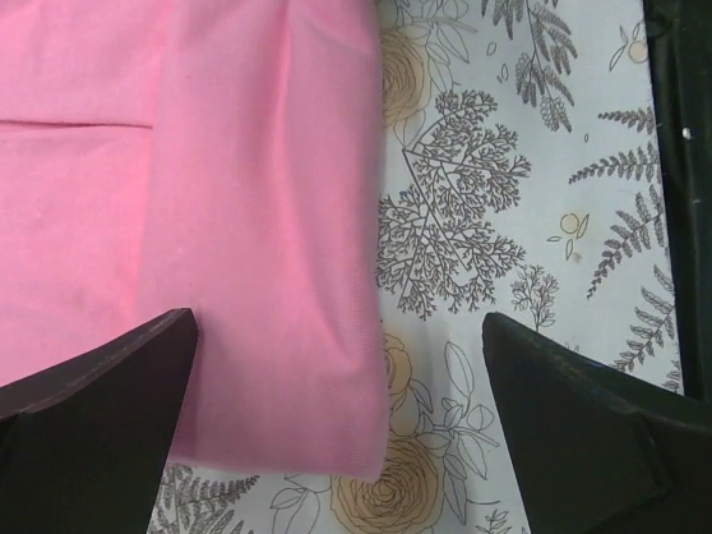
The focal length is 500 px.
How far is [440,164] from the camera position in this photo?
184 mm

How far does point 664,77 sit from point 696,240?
0.065m

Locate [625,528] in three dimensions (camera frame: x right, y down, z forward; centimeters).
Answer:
(4.0, 3.9, 7.5)

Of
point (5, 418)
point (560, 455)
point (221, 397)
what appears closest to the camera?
point (5, 418)

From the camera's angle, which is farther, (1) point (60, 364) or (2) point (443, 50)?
(2) point (443, 50)

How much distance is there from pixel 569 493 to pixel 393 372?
3.54 inches

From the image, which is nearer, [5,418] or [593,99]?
[5,418]

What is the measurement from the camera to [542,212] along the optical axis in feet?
0.612

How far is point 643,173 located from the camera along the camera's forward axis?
0.191m

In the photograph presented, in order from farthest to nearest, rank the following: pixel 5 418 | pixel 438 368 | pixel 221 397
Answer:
pixel 438 368, pixel 221 397, pixel 5 418

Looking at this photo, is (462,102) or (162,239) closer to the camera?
(162,239)

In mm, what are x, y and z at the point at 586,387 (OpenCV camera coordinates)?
(41, 21, 89)

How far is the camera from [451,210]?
0.184 meters

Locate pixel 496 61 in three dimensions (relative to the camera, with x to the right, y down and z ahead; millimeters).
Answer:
(53, -77, 188)

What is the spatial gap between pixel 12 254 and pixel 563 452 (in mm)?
171

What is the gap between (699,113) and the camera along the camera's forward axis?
0.641 feet

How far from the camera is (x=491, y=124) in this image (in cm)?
18.7

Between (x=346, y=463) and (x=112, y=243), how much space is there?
105mm

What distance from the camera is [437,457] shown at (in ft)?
0.585

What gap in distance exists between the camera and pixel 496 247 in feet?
0.605

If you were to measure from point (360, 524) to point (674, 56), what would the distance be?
212mm

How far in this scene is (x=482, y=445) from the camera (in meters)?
0.180
